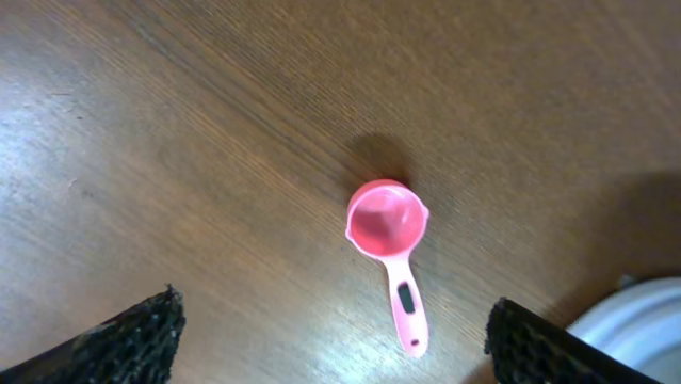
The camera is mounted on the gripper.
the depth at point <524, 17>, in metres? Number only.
0.194
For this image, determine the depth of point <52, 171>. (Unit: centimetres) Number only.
20.4
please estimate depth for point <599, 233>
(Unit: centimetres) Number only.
23.4
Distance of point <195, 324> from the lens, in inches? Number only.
9.3
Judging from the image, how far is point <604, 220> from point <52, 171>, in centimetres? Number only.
35.3
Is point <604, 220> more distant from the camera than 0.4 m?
nope
